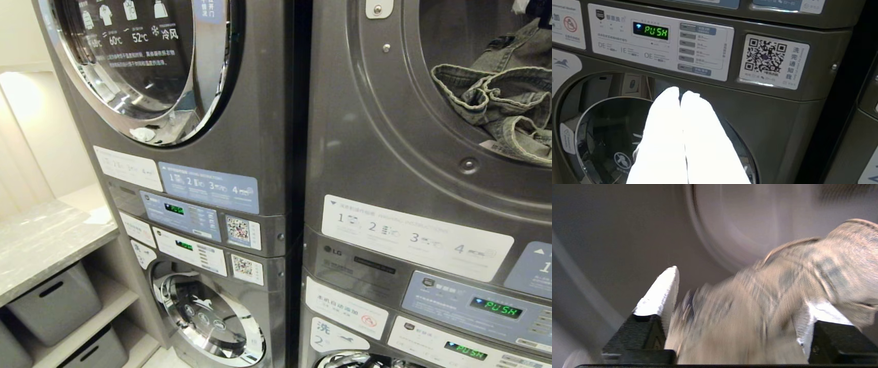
I need to know if the surface at (x=873, y=148) is closer than 100 cm to the camera. Write 1 for yes and 0 for no. -> 1
Give me the range from the camera to the surface at (x=787, y=102). -> Roughly 66.2 cm
From the camera's point of view, which is nearer: the surface at (x=722, y=107) or the surface at (x=791, y=30)? -> The surface at (x=791, y=30)
How far away does the surface at (x=819, y=77) sit from the point where this was shot? -> Roughly 63.1 cm
How much distance lies between the surface at (x=873, y=148) and the surface at (x=791, y=30), point to point? -> Roughly 25.4 cm
how far away is the surface at (x=612, y=41) from the camera in this shot -> Roughly 67.4 cm
Say how far the surface at (x=722, y=107) is from the surface at (x=819, y=77). -> Roughly 17.9 cm
How far from the surface at (x=744, y=98) is the surface at (x=612, y=41)? -> Roughly 27.6 cm
